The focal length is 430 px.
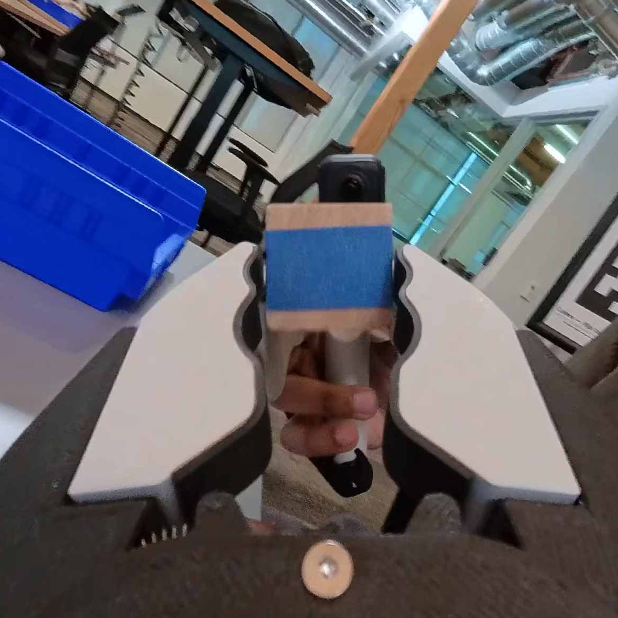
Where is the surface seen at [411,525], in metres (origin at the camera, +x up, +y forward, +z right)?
(-0.029, 0.060, 0.015)

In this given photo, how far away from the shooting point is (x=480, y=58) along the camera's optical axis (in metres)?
3.650

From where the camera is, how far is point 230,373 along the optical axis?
0.083m

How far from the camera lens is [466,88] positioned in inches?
156.61

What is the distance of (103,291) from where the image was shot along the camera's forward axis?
14.28 inches

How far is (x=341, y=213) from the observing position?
122 millimetres

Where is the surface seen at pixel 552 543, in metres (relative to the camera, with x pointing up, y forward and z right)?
(-0.030, 0.057, 0.033)

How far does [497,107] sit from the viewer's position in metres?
4.024

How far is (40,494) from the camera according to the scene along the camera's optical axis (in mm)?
66

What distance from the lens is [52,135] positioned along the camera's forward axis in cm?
48.9

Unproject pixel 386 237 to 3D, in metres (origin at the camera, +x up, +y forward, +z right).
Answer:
(0.022, 0.122, 0.024)

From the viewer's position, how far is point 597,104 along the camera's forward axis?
9.325 feet
